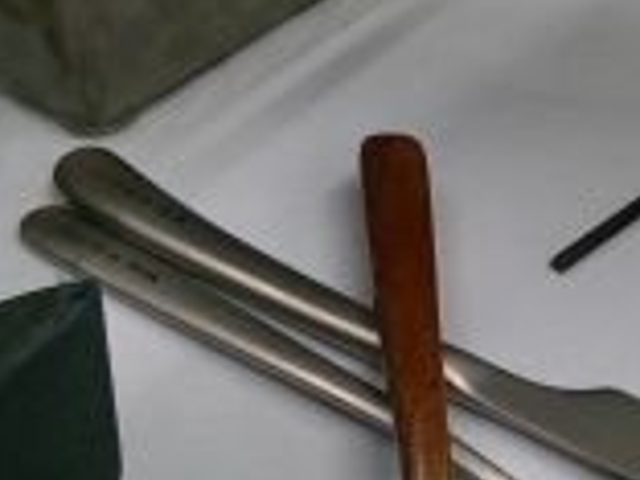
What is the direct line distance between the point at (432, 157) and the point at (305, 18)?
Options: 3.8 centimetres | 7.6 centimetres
7.6 centimetres
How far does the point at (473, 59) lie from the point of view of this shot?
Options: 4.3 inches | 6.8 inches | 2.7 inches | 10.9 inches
10.9 inches
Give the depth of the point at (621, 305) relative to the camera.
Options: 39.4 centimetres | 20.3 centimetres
20.3 centimetres
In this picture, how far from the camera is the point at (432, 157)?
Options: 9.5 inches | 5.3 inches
9.5 inches
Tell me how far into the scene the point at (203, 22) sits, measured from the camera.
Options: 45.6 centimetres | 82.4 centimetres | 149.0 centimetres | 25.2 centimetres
25.2 centimetres
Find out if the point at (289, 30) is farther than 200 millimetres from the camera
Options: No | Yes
Yes
